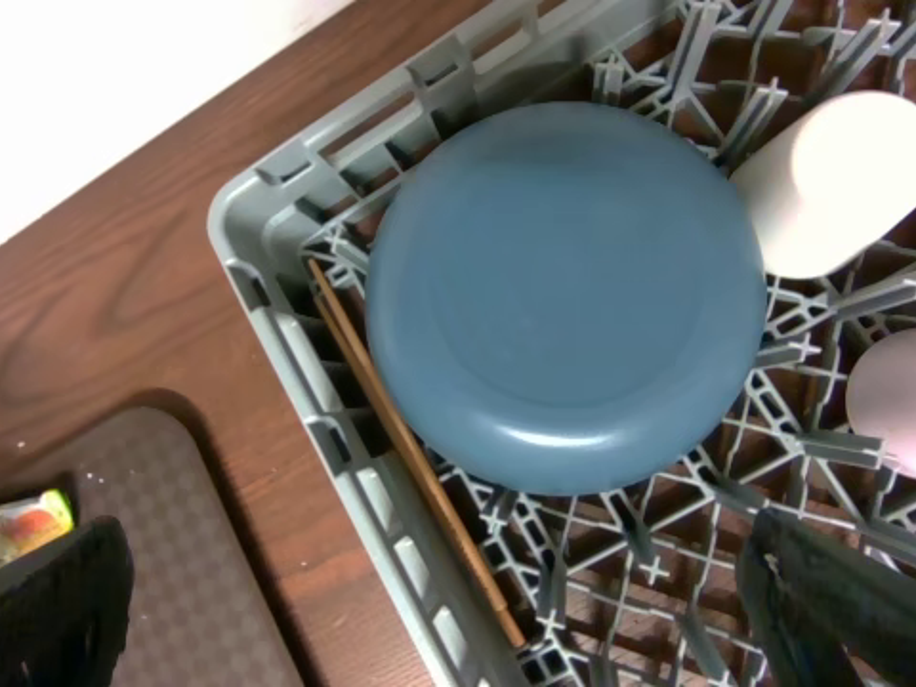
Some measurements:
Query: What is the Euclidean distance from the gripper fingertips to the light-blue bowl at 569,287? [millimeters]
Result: Close to 196 millimetres.
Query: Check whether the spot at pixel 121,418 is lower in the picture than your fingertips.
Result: No.
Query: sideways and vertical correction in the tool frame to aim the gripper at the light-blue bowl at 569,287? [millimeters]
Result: It's 62 millimetres right and 20 millimetres down in the gripper's frame.
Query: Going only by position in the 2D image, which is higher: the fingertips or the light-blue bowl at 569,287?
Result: In the 2D image, the light-blue bowl at 569,287 appears higher than the fingertips.
